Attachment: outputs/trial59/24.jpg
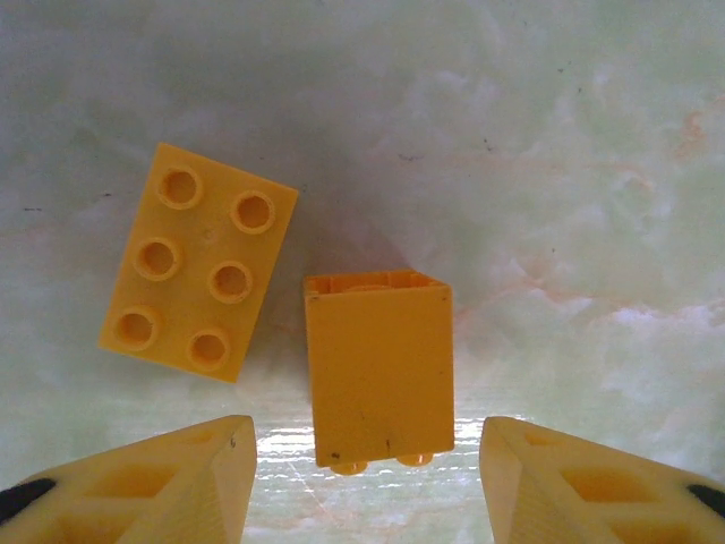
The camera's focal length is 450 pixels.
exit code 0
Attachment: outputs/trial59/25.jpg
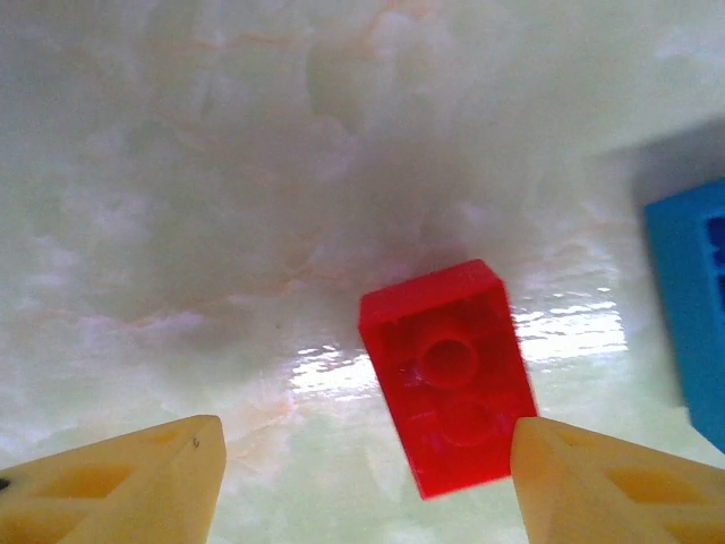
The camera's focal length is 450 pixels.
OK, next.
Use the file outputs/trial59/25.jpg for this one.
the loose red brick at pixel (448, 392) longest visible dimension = 2.0 inches
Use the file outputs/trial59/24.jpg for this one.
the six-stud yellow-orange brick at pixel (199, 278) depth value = 3.9 inches
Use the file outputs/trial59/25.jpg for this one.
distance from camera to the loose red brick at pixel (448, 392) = 3.9 inches
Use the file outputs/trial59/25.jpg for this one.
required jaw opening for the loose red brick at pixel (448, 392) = 1.2 inches
